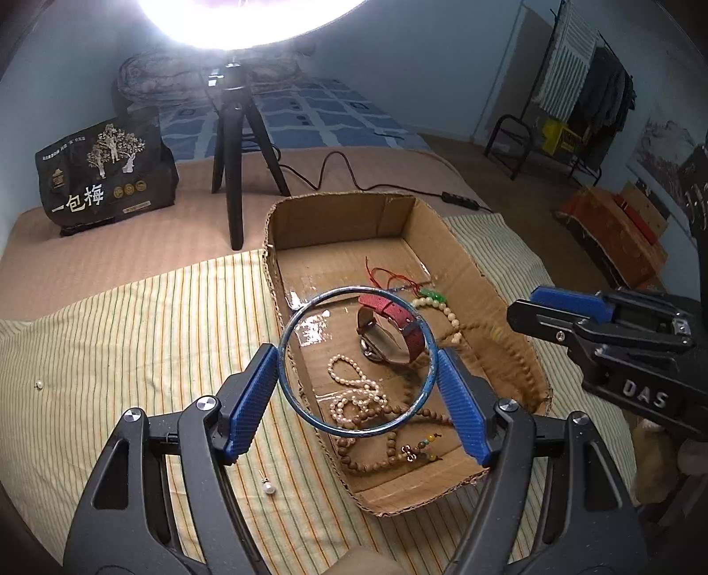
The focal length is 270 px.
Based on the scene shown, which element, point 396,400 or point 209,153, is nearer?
point 396,400

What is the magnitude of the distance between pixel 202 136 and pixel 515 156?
2.311 meters

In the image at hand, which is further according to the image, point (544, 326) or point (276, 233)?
point (276, 233)

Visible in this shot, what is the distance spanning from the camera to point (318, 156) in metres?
0.452

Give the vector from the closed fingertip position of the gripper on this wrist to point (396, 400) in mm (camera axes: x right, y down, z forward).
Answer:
(33, 60, 67)

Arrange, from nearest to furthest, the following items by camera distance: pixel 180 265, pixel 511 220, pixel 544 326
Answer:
pixel 544 326, pixel 180 265, pixel 511 220

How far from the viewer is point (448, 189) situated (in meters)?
0.462

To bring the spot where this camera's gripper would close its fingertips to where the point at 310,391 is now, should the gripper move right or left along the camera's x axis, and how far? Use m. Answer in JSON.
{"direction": "left", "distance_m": 0.030}

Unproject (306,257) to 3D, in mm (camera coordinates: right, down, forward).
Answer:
(-51, -23, 280)

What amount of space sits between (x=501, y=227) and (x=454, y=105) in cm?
166.3

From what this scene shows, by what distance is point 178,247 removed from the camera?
0.269 m

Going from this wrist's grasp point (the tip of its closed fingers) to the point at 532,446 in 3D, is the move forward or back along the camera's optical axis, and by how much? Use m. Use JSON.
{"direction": "back", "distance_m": 0.079}

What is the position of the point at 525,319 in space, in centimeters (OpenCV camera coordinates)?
(9.6, 2.3, 13.1)

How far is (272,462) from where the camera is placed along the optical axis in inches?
6.15

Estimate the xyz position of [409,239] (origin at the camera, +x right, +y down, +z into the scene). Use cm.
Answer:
(6.4, -4.7, 31.8)

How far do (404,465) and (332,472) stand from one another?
5.2 centimetres

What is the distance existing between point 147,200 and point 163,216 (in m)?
0.035

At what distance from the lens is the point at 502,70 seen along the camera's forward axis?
1313 millimetres

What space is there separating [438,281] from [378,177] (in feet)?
0.772

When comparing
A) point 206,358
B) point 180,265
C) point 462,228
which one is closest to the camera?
point 206,358

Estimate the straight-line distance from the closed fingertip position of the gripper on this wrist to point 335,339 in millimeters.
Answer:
100

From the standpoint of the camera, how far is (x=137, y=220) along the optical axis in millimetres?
284

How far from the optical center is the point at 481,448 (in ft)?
0.202

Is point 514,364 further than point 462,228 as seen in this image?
No

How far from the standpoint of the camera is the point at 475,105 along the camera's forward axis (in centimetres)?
154.5

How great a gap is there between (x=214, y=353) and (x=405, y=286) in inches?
7.58

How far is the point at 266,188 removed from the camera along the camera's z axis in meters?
0.367
